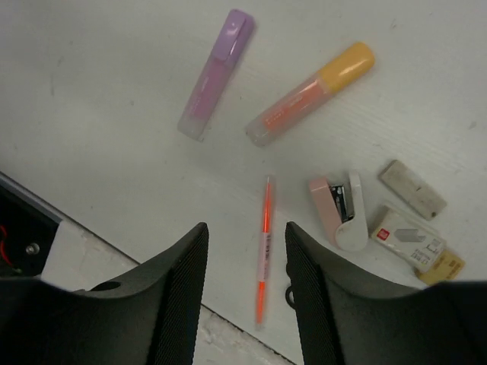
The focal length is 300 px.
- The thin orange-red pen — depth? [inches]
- The thin orange-red pen sits about 11.0 inches away.
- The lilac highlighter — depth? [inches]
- The lilac highlighter sits about 9.9 inches away.
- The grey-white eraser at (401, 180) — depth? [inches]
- The grey-white eraser at (401, 180) sits about 9.6 inches away.
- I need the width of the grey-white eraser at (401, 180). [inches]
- The grey-white eraser at (401, 180): about 0.9 inches.
